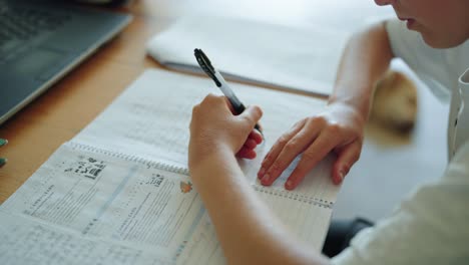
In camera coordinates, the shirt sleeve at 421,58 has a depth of 0.896 m.
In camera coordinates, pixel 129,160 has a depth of 0.755 m.
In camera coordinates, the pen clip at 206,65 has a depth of 0.761 m.
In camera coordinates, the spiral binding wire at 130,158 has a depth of 0.758 m.
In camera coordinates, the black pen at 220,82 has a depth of 0.774 m.
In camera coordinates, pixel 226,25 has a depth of 1.012 m.
